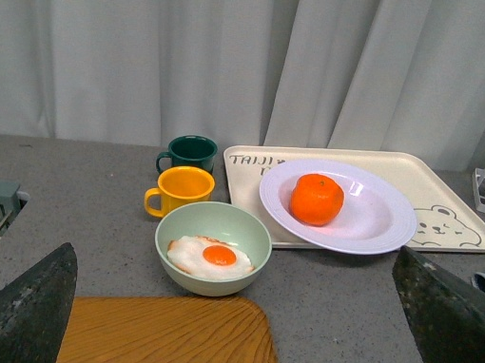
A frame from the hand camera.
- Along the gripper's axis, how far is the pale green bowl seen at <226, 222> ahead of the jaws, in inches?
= 12.9
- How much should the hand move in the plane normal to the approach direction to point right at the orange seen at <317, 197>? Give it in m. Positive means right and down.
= 0.155, 0.205
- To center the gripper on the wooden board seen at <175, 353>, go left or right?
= left
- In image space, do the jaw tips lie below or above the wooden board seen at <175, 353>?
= above
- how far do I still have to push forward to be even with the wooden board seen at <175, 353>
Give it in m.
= 0.155
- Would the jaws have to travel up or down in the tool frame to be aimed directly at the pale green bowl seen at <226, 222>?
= down
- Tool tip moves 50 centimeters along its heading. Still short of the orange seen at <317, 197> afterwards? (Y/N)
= N
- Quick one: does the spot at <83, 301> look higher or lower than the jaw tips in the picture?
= lower
